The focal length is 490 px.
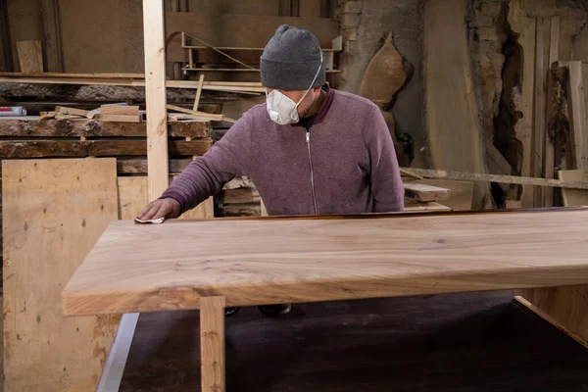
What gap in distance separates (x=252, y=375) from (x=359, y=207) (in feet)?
3.51

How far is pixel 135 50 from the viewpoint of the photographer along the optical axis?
5.12 m

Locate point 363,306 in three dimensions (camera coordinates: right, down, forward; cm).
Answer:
(25, 40, 177)

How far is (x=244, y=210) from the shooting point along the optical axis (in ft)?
11.8

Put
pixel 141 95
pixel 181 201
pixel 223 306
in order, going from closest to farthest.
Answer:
pixel 223 306 → pixel 181 201 → pixel 141 95

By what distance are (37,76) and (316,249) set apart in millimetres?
3441

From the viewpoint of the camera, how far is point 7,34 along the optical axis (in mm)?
4945

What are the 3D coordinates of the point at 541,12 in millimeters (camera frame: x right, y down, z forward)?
(2495, -1853, 4945)

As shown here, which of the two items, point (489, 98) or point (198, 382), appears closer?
point (198, 382)

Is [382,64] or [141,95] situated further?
[382,64]

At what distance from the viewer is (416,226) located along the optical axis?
1.49 m

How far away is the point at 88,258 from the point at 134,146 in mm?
2275

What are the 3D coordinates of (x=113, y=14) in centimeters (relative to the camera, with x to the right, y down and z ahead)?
(-187, -188, 506)

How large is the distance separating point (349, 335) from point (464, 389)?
0.39 m

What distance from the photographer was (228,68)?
5230 mm

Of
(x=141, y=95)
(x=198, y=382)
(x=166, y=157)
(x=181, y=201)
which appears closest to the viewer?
(x=198, y=382)

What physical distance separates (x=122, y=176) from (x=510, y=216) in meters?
2.58

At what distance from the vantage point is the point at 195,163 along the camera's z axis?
208cm

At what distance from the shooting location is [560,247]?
49.9 inches

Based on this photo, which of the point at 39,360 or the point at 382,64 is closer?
the point at 39,360

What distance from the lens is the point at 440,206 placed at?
149 inches

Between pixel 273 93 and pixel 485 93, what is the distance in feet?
13.0

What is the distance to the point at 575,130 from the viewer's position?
4.65 m
